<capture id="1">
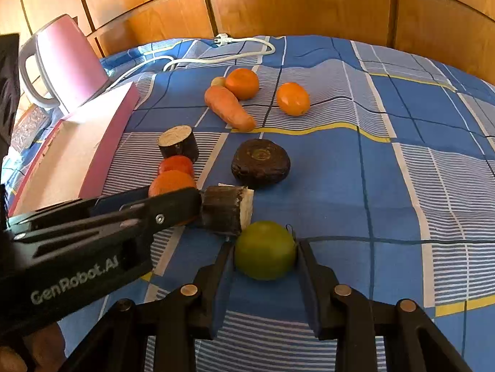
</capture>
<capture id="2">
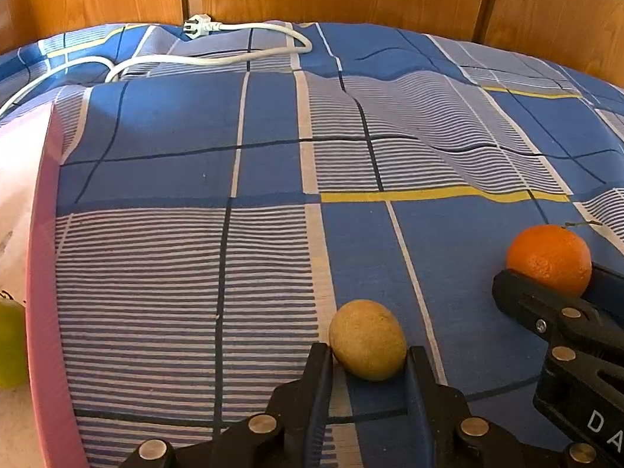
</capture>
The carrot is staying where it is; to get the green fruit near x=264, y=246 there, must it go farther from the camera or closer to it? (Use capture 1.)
farther

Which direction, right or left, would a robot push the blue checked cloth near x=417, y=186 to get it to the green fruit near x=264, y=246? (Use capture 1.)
left

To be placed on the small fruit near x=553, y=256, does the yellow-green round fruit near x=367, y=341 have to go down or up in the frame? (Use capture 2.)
up

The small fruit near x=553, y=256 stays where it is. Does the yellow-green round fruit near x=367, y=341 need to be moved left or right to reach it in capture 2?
right

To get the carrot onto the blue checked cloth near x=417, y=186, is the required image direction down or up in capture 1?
down

